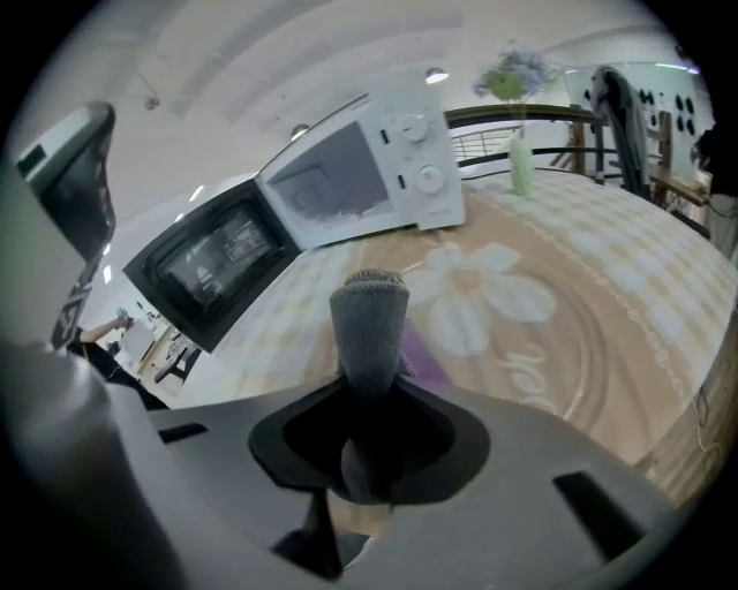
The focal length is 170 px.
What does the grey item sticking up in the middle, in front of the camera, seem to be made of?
It seems to be made of fabric.
For the rolled dark grey cloth at column 370, row 317 and the spot at column 298, row 166, which is farther from the camera? Reply in plain English.
The spot at column 298, row 166 sits farther back.
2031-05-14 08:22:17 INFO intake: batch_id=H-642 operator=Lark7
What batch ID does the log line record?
H-642
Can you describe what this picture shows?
A wide-angle view from a gripper shows a white microwave with its door open on a cloth-covered table, with a vase of flowers and a room behind it.
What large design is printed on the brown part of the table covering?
It has a large white flower printed on it.
Is the spot at column 444, row 184 less than 20 in away from where the picture was taken?
yes
Looking at this photo, what's the depth of the spot at column 227, row 347? Give it in inches. Reply in plain English.
Its depth is about 10.7 in.
How far into the scene is the spot at column 283, row 281, counting from the camera? Give it in inches. Reply in plain English.
15.3 in from the camera.
